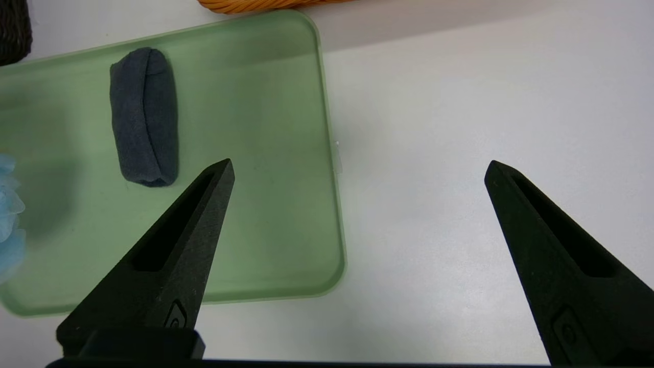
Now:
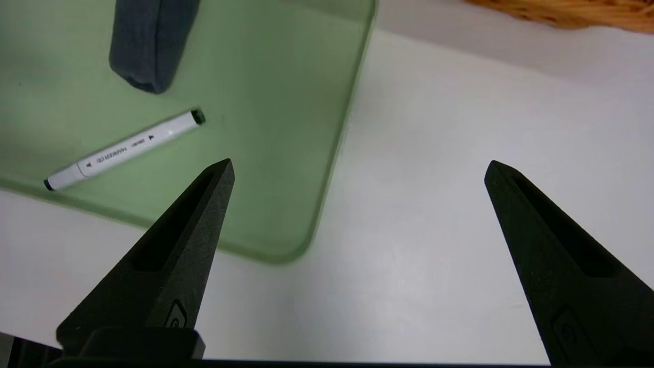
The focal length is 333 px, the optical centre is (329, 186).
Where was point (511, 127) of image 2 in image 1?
[483, 85]
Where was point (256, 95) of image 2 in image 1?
[248, 153]
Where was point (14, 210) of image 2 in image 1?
hidden
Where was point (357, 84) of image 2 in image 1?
[329, 107]
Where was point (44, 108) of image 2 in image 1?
[89, 233]
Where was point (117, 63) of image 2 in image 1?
[129, 173]
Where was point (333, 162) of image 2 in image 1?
[335, 183]
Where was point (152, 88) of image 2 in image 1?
[163, 181]
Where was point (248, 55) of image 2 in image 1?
[230, 123]
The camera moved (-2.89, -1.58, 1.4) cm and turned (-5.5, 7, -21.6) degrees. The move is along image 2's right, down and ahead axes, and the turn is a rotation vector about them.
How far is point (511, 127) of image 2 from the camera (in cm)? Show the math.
Match in image 1: (483, 85)
Lens distortion: small
With the camera's turn undone = (483, 85) rotated by (5.5, -7, 21.6) degrees = (471, 112)
Shift in x = 471 − 511 = -40 px
Pixels from centre = 471 − 329 = 142 px
Depth = (focal length × move right − pixels from centre × move ahead) / shift = (333 × (-2.89) − 142 × 1.4) / (-40) = (-962.37 − 198.8) / (-40) = -1161.17 / (-40) = 29.0 cm
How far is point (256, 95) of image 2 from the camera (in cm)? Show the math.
Match in image 1: (248, 153)
Lens distortion: small
With the camera's turn undone = (248, 153) rotated by (5.5, -7, 21.6) degrees = (228, 82)
Shift in x = 228 − 256 = -28 px
Pixels from centre = 228 − 329 = -101 px
Depth = (focal length × move right − pixels from centre × move ahead) / shift = (333 × (-2.89) − (-101) × 1.4) / (-28) = (-962.37 − (-141.4)) / (-28) = -820.97 / (-28) = 29.3 cm
